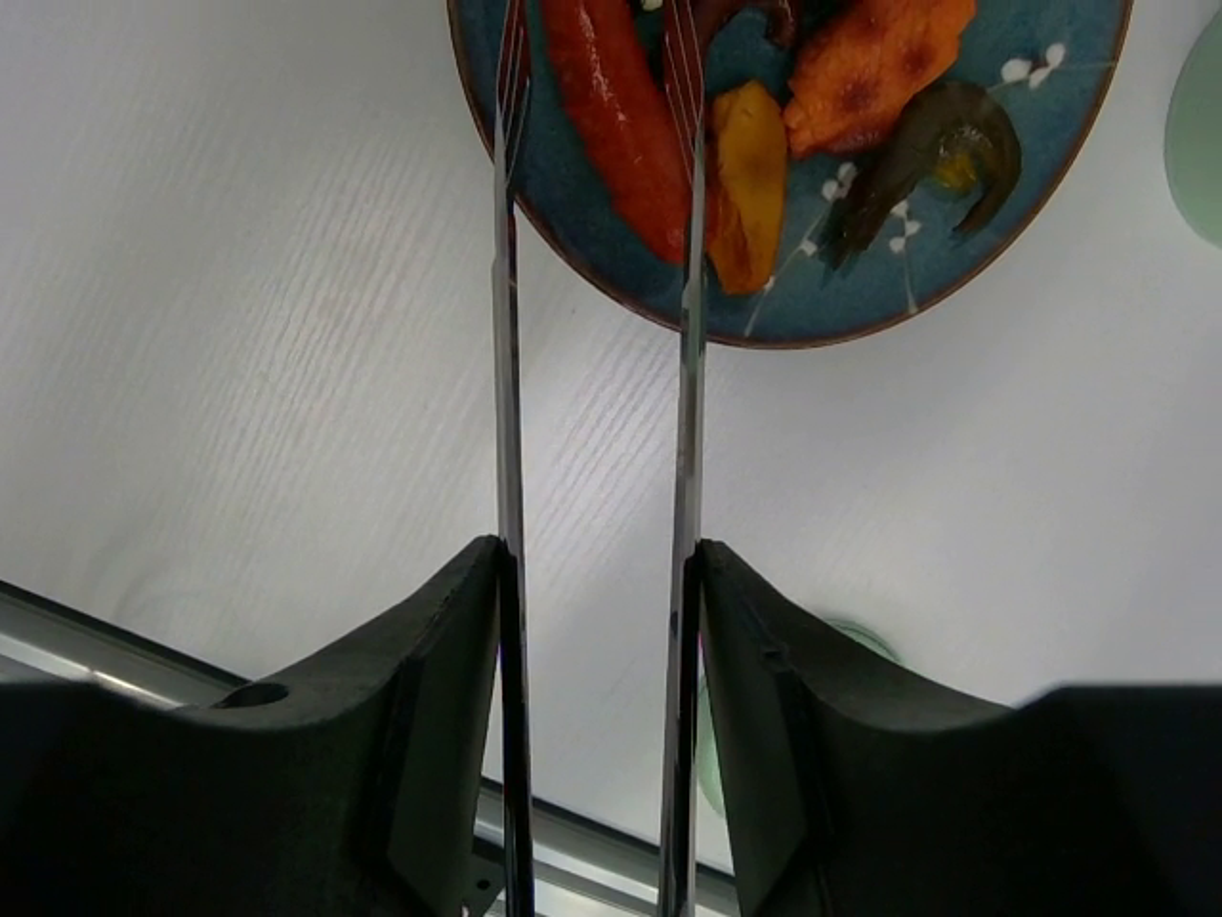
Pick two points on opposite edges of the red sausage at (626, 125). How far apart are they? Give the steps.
Real size ≈ 2.8 cm
Endpoints: (582, 143), (669, 109)
Apparent size = sqrt((669 - 582)^2 + (143 - 109)^2) = 93 px
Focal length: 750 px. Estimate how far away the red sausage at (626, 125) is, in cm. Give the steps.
Distance from the camera = focal length * real size / apparent size = 750 * 2.8 / 93 = 22.6 cm
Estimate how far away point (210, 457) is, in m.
0.277
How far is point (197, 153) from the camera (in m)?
0.245
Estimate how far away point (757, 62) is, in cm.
24.7
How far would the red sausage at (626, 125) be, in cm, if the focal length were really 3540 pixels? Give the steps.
Distance from the camera = focal length * real size / apparent size = 3540 * 2.8 / 93 = 106.6 cm
